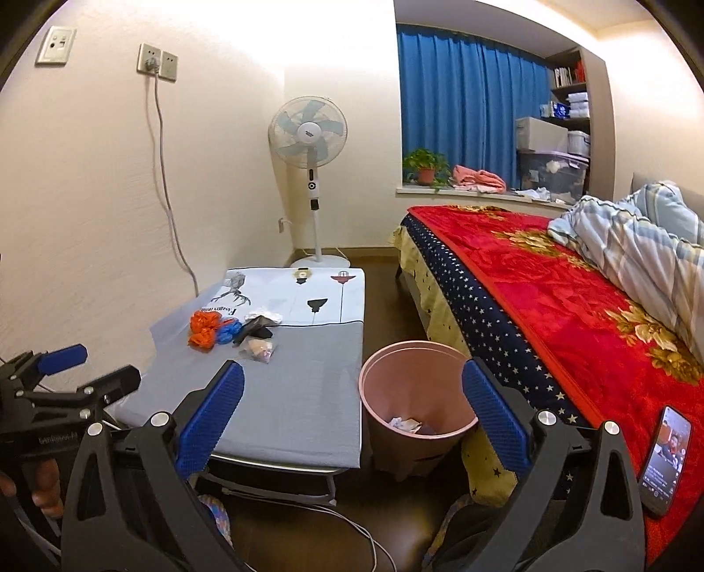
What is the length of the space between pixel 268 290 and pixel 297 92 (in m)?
1.505

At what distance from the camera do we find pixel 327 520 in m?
0.450

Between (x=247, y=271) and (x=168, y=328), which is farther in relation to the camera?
(x=247, y=271)

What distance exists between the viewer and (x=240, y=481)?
51.7 cm

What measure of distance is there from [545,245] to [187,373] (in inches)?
43.89

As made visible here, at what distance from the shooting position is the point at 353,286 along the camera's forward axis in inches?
31.55

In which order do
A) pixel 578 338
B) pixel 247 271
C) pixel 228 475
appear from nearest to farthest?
pixel 578 338, pixel 228 475, pixel 247 271

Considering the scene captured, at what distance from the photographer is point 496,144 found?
209.1 cm

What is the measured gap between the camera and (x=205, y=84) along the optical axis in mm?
596

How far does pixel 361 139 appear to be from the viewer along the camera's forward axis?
1615mm

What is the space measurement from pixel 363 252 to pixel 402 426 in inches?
58.38

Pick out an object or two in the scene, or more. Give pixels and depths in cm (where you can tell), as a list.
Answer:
- low table (304, 396): 43.8 cm
- red blanket (550, 299): 42.9 cm
- standing fan (310, 176): 152.5 cm
- phone (665, 460)
- pink bin (416, 394): 61.9 cm

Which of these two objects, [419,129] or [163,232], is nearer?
[163,232]

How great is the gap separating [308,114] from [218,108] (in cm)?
66.2

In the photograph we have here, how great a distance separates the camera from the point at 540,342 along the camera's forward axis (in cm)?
33.9

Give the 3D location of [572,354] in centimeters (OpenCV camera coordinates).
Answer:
(32.1, 9.6, 28.9)

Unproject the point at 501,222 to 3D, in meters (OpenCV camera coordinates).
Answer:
(0.674, -0.299, 1.062)

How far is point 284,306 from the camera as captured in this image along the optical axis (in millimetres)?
727
